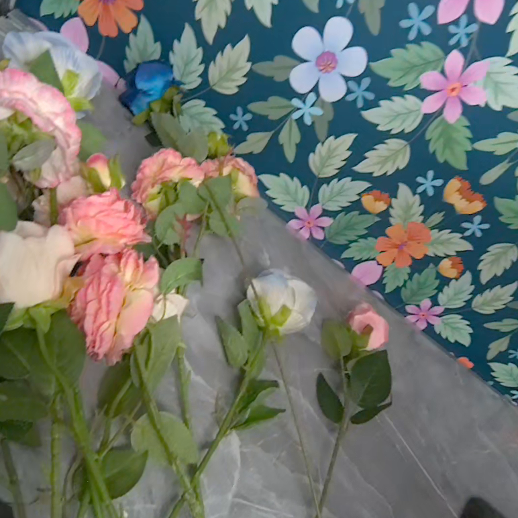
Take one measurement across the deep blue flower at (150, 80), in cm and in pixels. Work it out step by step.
Actual span ~ 6.7 cm
Endpoints: (124, 105), (168, 64)
Apparent span = sqrt((168 - 124)**2 + (105 - 64)**2) = 60 px
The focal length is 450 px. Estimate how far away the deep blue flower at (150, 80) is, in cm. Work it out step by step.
Distance = focal length * actual span / apparent span = 450 * 6.7 / 60 = 50.2 cm
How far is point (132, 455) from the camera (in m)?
0.32
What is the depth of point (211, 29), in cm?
52.4
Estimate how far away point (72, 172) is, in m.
0.33
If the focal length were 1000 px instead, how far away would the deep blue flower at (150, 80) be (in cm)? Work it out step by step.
Distance = focal length * actual span / apparent span = 1000 * 6.7 / 60 = 111.7 cm
